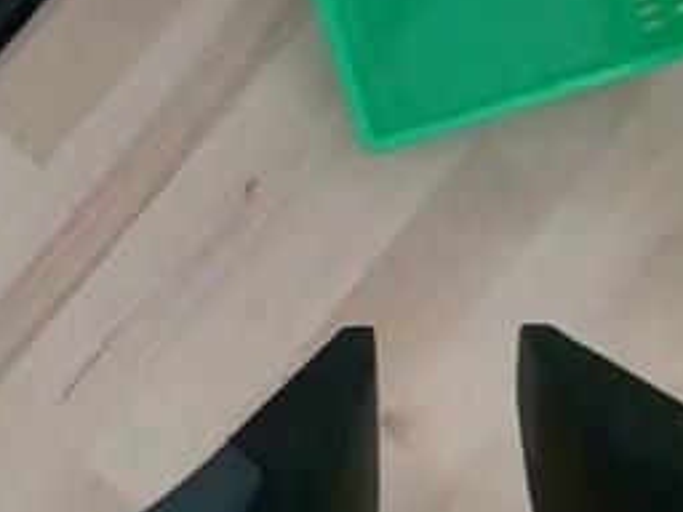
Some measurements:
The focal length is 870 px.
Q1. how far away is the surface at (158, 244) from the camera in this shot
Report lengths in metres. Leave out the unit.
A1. 0.388

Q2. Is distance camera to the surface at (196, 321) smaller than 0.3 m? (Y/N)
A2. N

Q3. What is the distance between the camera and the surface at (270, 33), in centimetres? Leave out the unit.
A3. 39.1

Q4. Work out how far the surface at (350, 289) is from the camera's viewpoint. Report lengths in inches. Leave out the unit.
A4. 15.2

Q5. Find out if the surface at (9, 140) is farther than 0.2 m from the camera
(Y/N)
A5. Y

